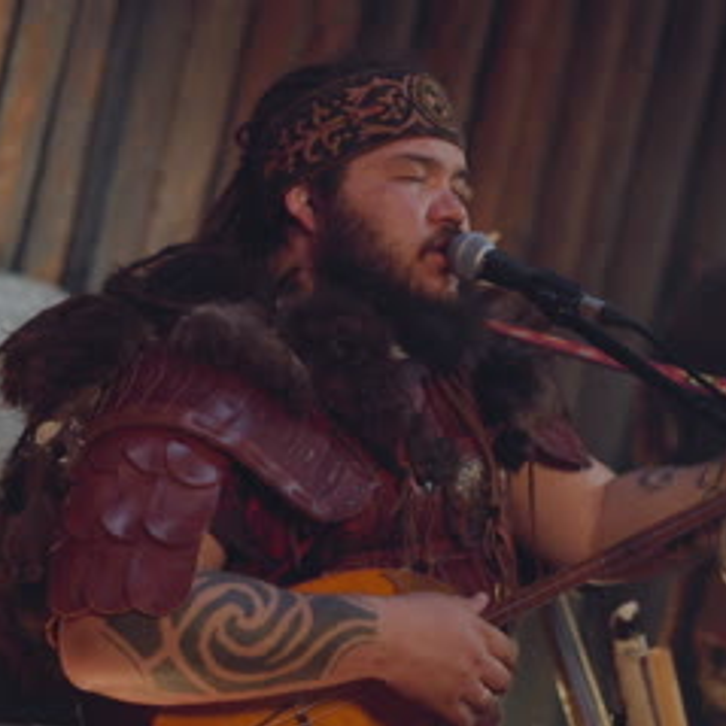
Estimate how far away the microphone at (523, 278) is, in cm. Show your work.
Edge pixels: (448, 259), (625, 317)
Actual size across the line of sight ≈ 26.7 cm
Size in the image = √((625 - 448)² + (317 - 259)²) = 186 px
Focal length ≈ 1590 px
Distance from the camera = focal length × actual size / size in the image = 1590 × 26.7 / 186 = 228.2 cm
